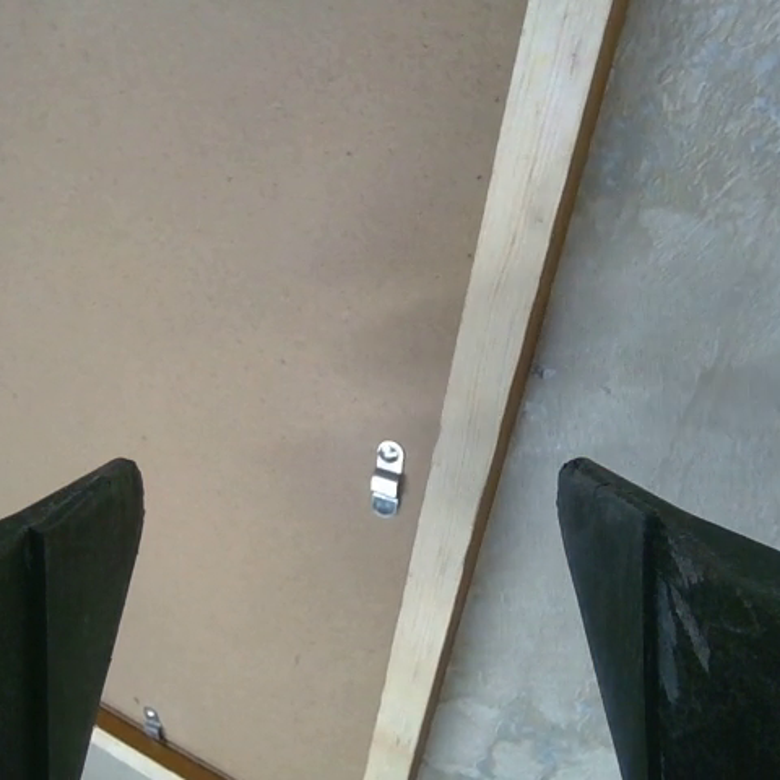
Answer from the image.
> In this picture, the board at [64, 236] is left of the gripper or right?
My answer: left.
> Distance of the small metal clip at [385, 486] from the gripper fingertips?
My estimate: 5.7 centimetres.
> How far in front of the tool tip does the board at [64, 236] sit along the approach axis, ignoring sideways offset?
Looks like 9.8 centimetres.
